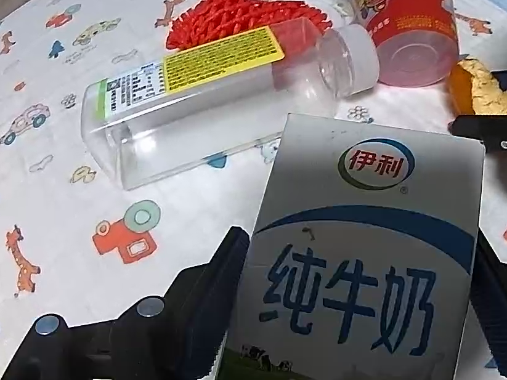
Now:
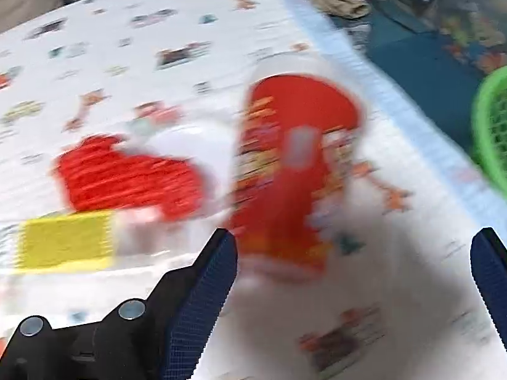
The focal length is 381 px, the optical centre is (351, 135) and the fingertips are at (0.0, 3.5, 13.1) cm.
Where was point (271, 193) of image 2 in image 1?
out of view
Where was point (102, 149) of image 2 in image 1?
out of view
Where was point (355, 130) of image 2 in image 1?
out of view
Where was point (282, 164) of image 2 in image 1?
out of view
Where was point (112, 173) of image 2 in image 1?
[246, 11]
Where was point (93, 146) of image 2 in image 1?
out of view
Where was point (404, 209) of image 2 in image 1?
[487, 31]
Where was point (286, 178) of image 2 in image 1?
out of view
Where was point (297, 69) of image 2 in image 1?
out of view
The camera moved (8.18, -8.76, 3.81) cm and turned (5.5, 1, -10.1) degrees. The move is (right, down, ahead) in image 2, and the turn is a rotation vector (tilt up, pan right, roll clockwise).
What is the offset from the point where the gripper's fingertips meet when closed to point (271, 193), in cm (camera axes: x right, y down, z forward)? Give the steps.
Match in image 1: out of view, so can't triangulate
Estimated depth ≈ 18.0 cm
Right of the camera = (x - centre x) * depth / focal length = (271 - 351) * 18.0 / 381 = -3.8 cm
Down from the camera = (y - centre y) * depth / focal length = (193 - 135) * 18.0 / 381 = 2.7 cm
From the fingertips = (right, down, depth) - fingertips = (-3.8, 2.7, 18.0) - (0.0, 3.5, 13.1) = (-3.8, -0.8, 4.9) cm
Between the fingers? no
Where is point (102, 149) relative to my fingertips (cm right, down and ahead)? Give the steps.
Match in image 1: out of view, so can't triangulate
Estimated depth ≈ 19.3 cm
Right of the camera ≈ -14.9 cm
Down from the camera ≈ 0.9 cm
From the fingertips = (right, down, depth) - fingertips = (-14.9, 0.9, 19.3) - (0.0, 3.5, 13.1) = (-14.9, -2.6, 6.2) cm
Between the fingers? no
